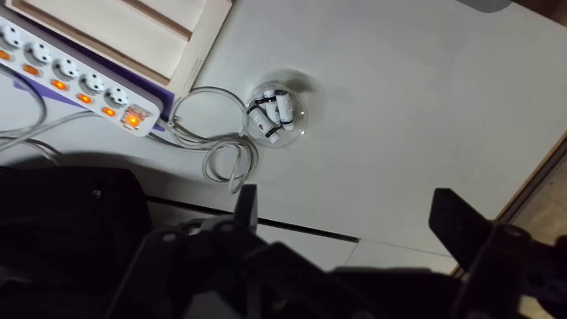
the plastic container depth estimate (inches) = 26.0
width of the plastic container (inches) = 5.0
